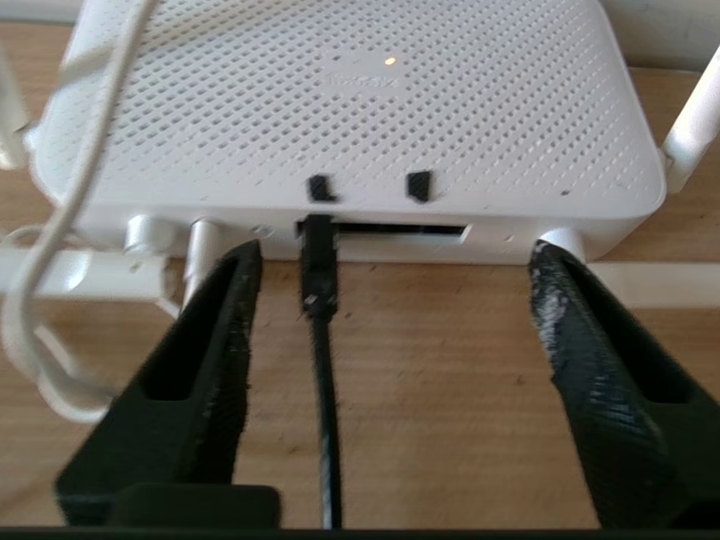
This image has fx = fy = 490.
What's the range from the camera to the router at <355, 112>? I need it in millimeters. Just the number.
155
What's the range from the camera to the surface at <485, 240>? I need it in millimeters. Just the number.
158
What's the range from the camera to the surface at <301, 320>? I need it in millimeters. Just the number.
165
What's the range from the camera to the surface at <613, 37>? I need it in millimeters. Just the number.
180
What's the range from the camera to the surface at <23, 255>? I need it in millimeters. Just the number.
144
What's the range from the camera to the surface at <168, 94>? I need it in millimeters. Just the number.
153
